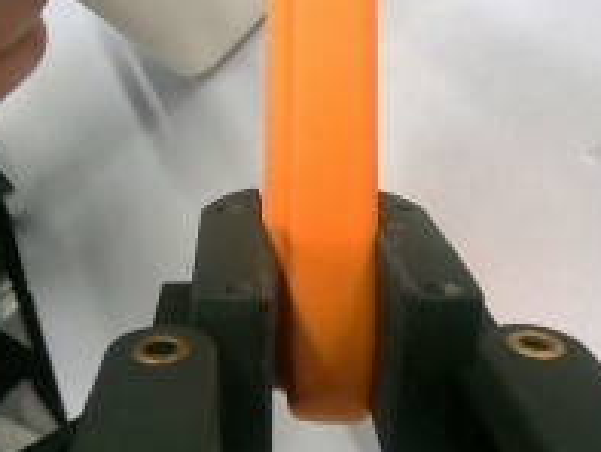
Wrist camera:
Question: Of the two, the spot at pixel (587, 102) and the spot at pixel (401, 114), which is closest to the camera?
Answer: spot at pixel (587, 102)

Question: I'd like the distance from the camera to the spot at pixel (233, 163). Use m. A rough figure will do. Leave out the unit.
Answer: 0.32

Question: Quick one: depth of the spot at pixel (416, 53) in m? A rough figure will do. Leave out the unit.
Answer: 0.29

Question: distance from camera to the spot at pixel (111, 166) in m? A rough figure will do. Leave out the unit.
Answer: 0.37

Question: Guess how far the spot at pixel (541, 154) is from the lens. Use m. A rough figure will do. Leave out the unit.
Answer: 0.24

Question: Distance of the spot at pixel (382, 7) from the lens in m? A rough figure will do. Leave out the unit.
Answer: 0.31

